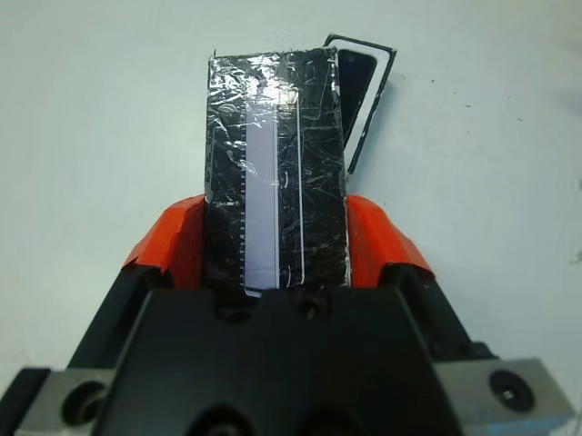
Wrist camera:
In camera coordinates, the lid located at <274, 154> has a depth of 12.0 cm.
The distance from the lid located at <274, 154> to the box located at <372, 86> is 9.4 cm.
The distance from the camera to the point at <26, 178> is 17.6 cm.
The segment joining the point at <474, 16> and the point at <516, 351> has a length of 25.8 cm.
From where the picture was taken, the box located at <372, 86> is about 16.8 cm away.
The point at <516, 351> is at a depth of 14.0 cm.
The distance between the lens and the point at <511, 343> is 14.1 cm.
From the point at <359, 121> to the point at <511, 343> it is 14.5 cm.
